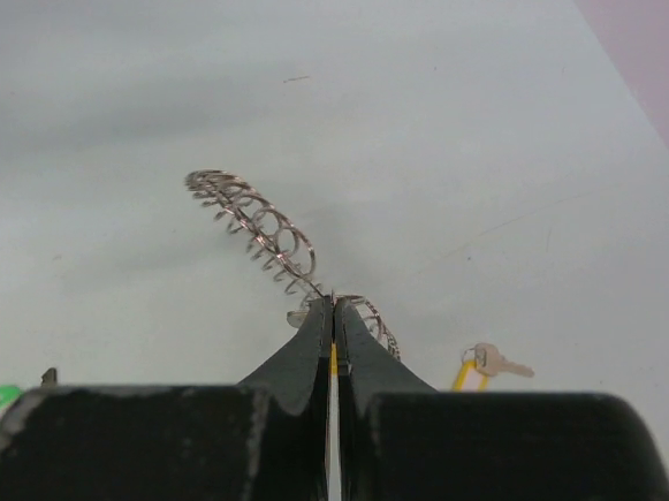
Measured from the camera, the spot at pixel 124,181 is 13.4 inches away.
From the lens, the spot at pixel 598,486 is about 1.2 inches away.
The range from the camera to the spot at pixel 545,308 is 15.3 inches.
